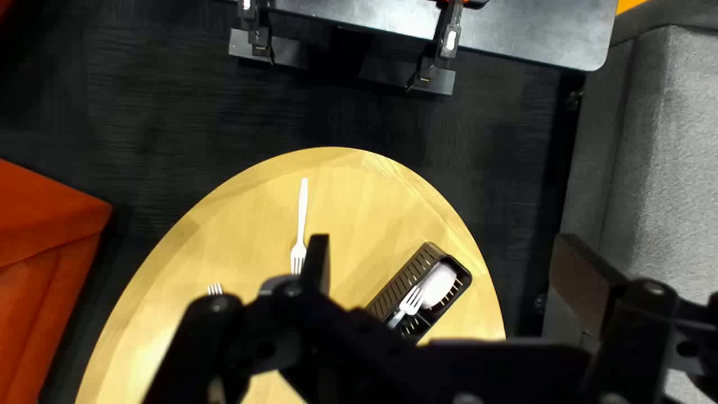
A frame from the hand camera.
The white fork at (x=412, y=301) is at a depth of 57cm.
The spot at pixel (x=237, y=156) sits 119cm from the camera.
Of the two, the spot at pixel (x=623, y=307) and the spot at pixel (x=75, y=154), the one nearest the camera is the spot at pixel (x=623, y=307).
